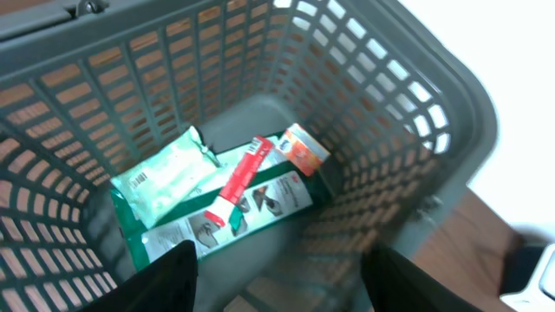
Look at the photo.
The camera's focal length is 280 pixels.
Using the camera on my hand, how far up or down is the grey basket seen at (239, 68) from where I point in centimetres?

0.9 cm up.

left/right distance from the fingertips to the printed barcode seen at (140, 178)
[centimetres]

18.9 cm left.

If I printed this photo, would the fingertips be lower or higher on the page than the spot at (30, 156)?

Lower.

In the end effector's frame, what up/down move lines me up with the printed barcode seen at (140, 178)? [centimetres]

12.3 cm down.

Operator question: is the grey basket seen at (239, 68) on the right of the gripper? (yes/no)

No.

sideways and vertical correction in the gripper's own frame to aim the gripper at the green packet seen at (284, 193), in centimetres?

0.8 cm right, 17.2 cm down.

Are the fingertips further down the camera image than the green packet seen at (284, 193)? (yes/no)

Yes.

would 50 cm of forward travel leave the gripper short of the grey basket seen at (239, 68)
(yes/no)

No.

